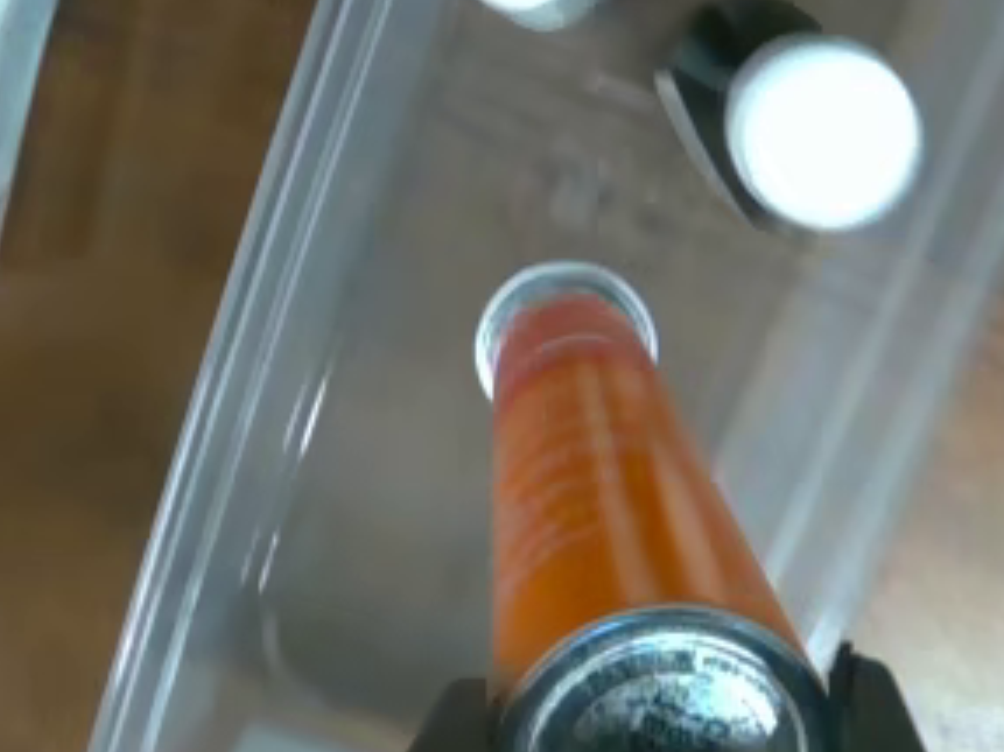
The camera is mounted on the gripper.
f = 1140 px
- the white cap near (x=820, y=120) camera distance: 0.19 meters
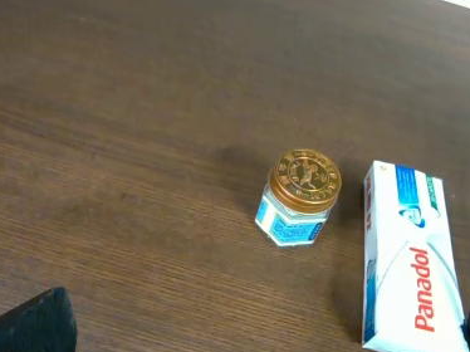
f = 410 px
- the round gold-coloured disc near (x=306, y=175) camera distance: 0.22 meters
